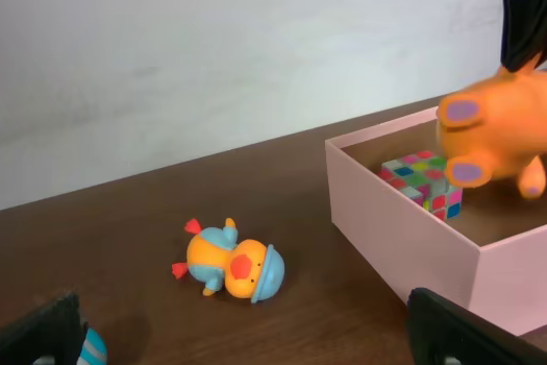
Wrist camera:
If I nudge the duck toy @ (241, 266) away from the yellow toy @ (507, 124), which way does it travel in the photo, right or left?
Left
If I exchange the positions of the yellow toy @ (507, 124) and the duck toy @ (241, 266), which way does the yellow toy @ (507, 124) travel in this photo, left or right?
Left
